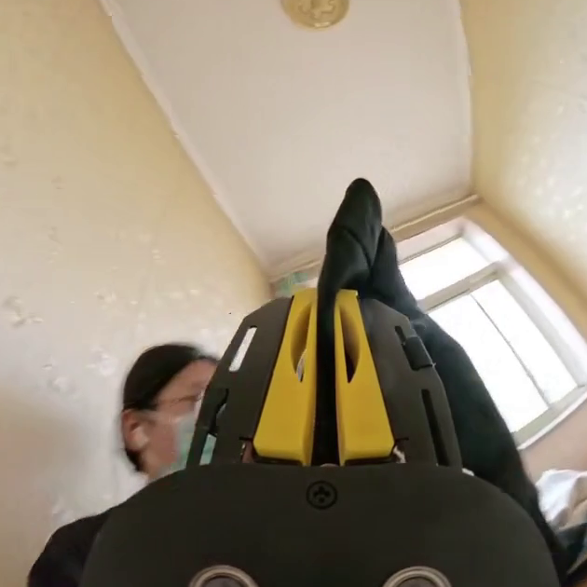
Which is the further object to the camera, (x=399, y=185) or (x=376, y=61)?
(x=399, y=185)

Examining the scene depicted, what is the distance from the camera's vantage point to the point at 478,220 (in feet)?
7.028

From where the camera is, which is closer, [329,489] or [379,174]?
[329,489]

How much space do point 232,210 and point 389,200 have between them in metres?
1.500

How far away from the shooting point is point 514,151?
4.850 feet

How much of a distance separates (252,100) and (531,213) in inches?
96.52

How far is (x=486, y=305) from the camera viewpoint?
6.197 ft

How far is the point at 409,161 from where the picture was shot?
2.099 metres

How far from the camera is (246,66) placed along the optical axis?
4.608ft

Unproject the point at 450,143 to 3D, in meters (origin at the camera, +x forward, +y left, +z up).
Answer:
(1.978, -1.484, 1.469)

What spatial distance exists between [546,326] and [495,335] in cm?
47.6

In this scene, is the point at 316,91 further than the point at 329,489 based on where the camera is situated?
Yes

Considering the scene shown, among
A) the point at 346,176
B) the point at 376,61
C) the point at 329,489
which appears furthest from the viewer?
the point at 346,176

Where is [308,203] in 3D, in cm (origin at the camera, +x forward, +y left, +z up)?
(229.5, -13.1, 81.9)

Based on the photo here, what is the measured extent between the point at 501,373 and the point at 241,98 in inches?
110.13

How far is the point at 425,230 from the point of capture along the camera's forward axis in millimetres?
2342

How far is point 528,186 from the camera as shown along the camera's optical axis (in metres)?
1.492

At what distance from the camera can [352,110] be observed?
173.7 cm

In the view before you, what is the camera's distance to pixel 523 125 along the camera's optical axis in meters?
1.246

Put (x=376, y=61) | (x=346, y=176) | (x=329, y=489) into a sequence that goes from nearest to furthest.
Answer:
(x=329, y=489) → (x=376, y=61) → (x=346, y=176)

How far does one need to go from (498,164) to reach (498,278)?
1.078 meters

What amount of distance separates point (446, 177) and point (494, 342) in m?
1.709

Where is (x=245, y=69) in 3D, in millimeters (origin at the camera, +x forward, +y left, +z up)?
(1419, 379, 1554)
